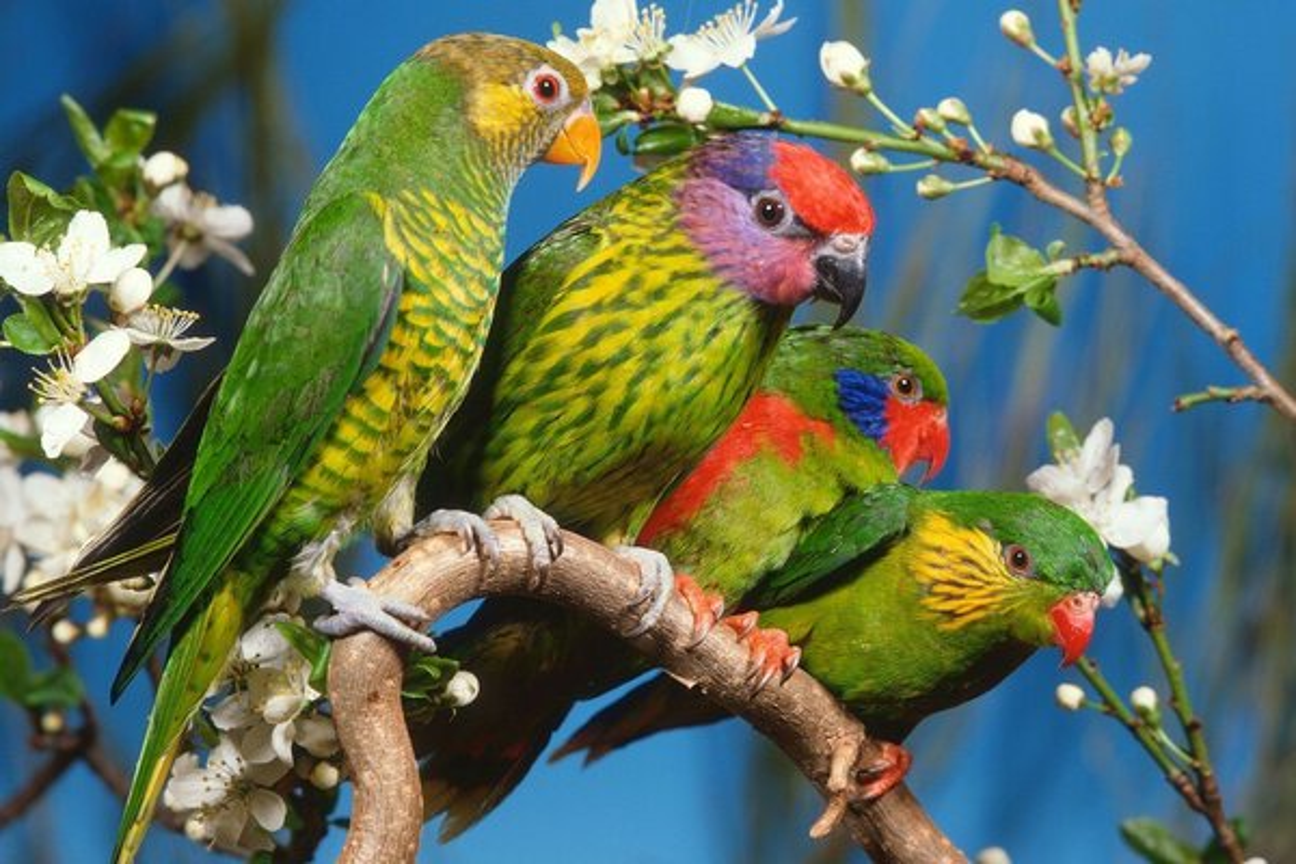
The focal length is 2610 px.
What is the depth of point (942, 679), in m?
0.629
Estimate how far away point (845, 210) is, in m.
0.556
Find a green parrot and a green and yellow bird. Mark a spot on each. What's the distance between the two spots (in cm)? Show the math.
Green parrot: pixel (340, 372), depth ≈ 51.6 cm
Green and yellow bird: pixel (903, 610), depth ≈ 63.0 cm
Difference in the image plane ≈ 13.4 cm
Depth difference = 63.0 - 51.6 = 11.4 cm
Distance = √(difference in the image plane² + depth difference²) = √(13.4² + 11.4²) = 17.6 cm
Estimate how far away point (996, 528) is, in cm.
62.3
